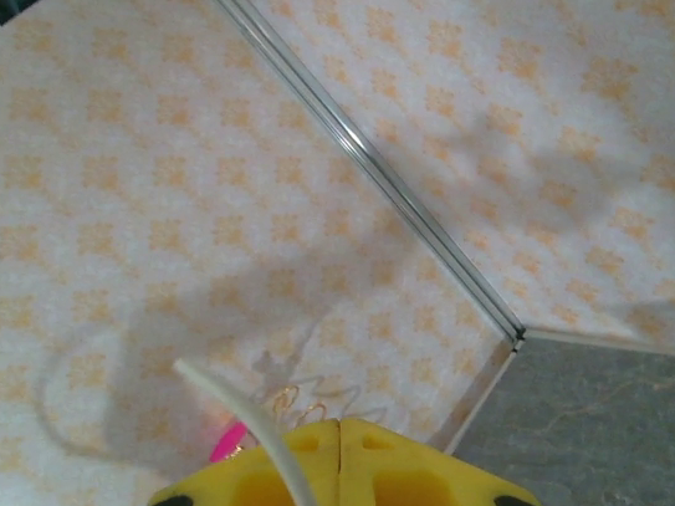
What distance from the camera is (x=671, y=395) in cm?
62.5

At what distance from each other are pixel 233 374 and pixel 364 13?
0.553 metres

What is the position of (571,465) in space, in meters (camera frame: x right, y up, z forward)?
(0.319, -0.290, 0.650)

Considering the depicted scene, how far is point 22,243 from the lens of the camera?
2.151 feet

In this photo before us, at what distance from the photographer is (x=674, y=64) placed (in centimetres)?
41.8

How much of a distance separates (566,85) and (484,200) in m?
0.260

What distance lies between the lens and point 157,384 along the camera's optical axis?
2.349 feet

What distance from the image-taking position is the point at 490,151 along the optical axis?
65.7 centimetres

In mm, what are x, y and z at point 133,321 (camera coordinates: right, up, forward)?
(-297, -100, 706)

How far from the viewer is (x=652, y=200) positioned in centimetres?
53.9

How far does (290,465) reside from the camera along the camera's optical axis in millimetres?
69

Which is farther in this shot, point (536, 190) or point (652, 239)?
point (536, 190)

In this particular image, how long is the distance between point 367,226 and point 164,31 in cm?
44.4

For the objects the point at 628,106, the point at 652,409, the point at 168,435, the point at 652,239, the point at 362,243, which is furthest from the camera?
the point at 362,243

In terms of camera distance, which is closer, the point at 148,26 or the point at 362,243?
the point at 148,26

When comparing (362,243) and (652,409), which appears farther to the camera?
(362,243)

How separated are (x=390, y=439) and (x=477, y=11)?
53.5 cm

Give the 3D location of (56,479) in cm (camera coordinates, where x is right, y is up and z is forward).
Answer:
(-38.6, -31.1, 66.0)

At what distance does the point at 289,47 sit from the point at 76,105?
33.1 cm

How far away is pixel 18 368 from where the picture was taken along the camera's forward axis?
647mm

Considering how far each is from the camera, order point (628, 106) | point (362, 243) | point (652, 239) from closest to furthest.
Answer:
1. point (628, 106)
2. point (652, 239)
3. point (362, 243)

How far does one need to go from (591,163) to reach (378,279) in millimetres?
409

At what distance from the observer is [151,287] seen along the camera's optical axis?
718 millimetres
